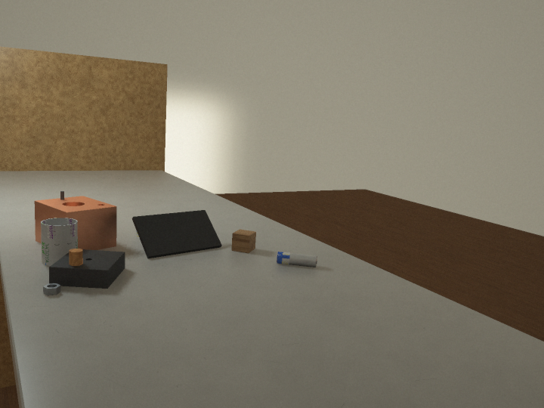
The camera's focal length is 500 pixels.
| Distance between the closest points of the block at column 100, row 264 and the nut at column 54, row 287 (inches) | 0.6 |
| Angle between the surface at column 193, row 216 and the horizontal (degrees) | 41 |
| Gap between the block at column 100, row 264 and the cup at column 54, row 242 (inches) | 0.2 |
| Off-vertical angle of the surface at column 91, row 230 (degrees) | 0 |
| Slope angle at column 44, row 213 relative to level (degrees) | 90 |
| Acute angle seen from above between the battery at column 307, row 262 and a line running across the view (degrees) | 8 |
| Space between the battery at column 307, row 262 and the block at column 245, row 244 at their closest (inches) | 2.6 |
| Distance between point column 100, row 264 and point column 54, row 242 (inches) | 4.2 |
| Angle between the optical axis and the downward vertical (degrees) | 79 |
